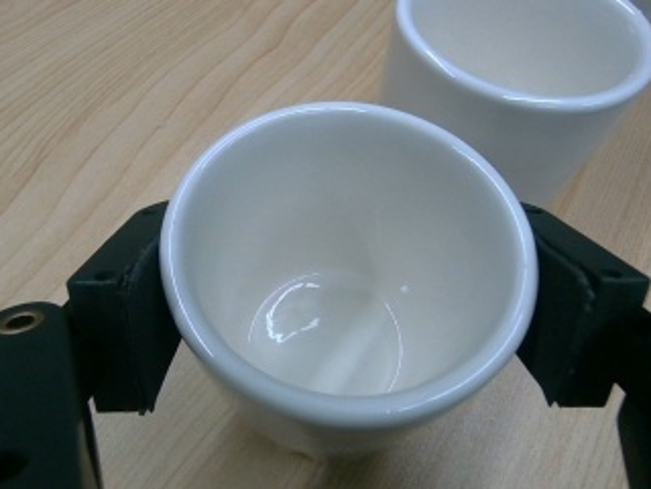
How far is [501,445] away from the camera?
12.5 centimetres

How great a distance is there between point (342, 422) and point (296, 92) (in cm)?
16.1

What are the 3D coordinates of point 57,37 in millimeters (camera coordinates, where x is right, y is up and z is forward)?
(-128, 99, 205)

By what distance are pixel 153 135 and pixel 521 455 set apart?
17.0 cm

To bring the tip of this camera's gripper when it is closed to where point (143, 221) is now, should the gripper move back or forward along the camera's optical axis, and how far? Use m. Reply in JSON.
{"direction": "back", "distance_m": 0.017}

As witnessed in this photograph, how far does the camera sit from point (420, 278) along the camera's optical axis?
0.11 metres

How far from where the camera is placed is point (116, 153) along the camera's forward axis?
17.1 cm

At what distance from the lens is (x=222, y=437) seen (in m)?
0.12

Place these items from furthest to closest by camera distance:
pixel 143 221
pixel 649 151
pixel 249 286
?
pixel 649 151 > pixel 249 286 > pixel 143 221

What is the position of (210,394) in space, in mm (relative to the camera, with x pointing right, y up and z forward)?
(-33, -43, 127)

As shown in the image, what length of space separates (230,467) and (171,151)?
0.12 m

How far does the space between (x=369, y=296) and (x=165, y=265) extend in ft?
0.21

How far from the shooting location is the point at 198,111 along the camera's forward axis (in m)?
0.18

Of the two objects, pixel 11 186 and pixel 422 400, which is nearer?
pixel 422 400

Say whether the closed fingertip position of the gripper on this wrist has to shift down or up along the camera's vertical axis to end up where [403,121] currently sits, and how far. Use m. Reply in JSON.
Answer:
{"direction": "up", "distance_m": 0.022}

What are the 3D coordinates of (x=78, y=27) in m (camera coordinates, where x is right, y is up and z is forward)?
(-0.121, 0.106, 0.210)

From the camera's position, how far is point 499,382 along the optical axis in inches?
5.29

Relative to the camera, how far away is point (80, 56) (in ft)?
0.65

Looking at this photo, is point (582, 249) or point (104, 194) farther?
point (104, 194)

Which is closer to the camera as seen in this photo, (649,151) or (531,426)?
(531,426)

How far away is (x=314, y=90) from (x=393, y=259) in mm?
108

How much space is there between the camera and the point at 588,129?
104 mm

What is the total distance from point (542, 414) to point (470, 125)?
8.7cm

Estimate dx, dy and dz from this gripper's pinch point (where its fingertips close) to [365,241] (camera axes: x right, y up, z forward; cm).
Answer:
(0.9, -0.4, 1.2)

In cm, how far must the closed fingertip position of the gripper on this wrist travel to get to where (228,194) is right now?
2.6

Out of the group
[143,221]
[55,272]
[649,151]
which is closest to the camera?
[143,221]

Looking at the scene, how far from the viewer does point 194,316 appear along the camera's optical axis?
7.3 centimetres
